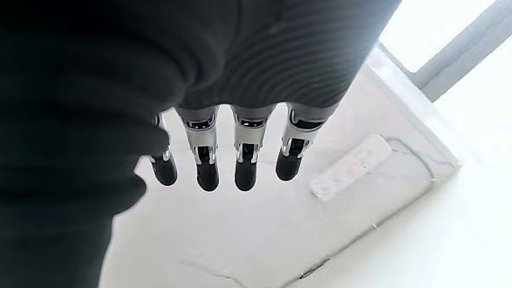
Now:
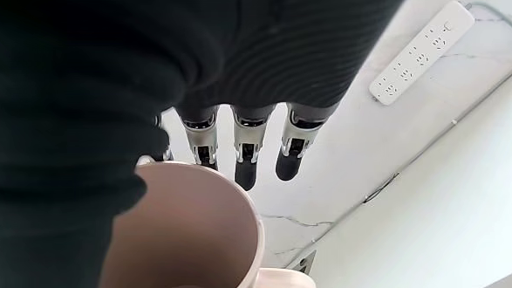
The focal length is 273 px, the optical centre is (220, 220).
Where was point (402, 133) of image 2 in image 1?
[334, 226]
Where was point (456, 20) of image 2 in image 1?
[379, 148]
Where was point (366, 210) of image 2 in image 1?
[301, 285]
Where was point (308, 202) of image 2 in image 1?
[253, 269]
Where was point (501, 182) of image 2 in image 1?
[383, 286]
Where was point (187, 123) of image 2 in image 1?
on the gripper
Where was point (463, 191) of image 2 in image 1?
[360, 287]
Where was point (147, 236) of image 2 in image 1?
out of view
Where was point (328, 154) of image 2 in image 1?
[274, 230]
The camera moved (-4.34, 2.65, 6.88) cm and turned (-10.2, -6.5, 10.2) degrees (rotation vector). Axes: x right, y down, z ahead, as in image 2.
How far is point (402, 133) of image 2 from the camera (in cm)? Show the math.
Match in image 1: (334, 226)
Lens distortion: small
With the camera's turn undone = (334, 226) rotated by (10.2, 6.5, -10.2) degrees = (370, 151)
Parallax in x = 370 − 402 = -32 px
Pixels from centre = 370 − 220 = 150 px
Depth = (focal length × move right − pixels from centre × move ahead) ÷ parallax = (273 × (-4.34) − 150 × 6.88) ÷ (-32) = (-1184.82 − 1032) ÷ (-32) = -2216.82 ÷ (-32) = 69.3 cm
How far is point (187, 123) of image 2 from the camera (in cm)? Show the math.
Match in image 1: it moves with the camera, so can't triangulate
Depth by eye ≈ 13.8 cm
